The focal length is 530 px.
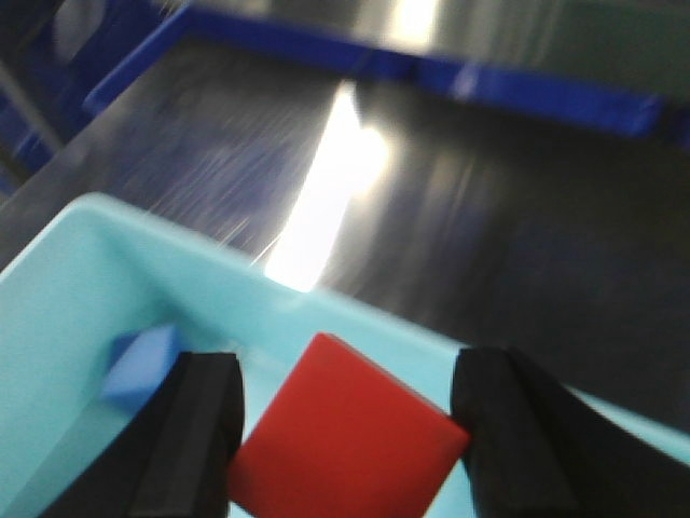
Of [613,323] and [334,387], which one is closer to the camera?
[334,387]

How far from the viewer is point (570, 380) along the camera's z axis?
0.30 meters

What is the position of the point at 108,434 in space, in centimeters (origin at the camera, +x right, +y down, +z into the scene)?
(-13.5, 11.2, 30.8)

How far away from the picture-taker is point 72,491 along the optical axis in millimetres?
72

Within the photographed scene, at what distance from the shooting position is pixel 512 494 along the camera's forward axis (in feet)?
0.23

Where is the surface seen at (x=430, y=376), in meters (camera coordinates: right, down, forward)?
(0.037, 0.058, 0.228)

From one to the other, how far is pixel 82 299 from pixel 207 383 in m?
0.23

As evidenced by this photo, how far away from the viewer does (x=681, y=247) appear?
1.120 feet

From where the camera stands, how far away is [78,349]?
300mm

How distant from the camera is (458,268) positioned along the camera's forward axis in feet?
1.17

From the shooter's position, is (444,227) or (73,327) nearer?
(73,327)

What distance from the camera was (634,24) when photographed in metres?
0.36

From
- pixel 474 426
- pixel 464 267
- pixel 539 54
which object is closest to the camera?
pixel 474 426

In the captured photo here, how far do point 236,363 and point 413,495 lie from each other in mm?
41

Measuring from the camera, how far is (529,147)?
16.26 inches

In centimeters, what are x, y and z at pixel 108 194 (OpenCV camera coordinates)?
(-19.4, -3.7, 44.2)

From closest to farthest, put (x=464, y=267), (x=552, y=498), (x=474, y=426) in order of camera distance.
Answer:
(x=552, y=498)
(x=474, y=426)
(x=464, y=267)

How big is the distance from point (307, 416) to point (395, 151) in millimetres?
352

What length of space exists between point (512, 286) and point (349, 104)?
8.89 inches

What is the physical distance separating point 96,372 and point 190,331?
0.186ft

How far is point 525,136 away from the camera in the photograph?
1.381 ft

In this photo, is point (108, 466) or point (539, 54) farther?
point (539, 54)

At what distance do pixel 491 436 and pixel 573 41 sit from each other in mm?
368
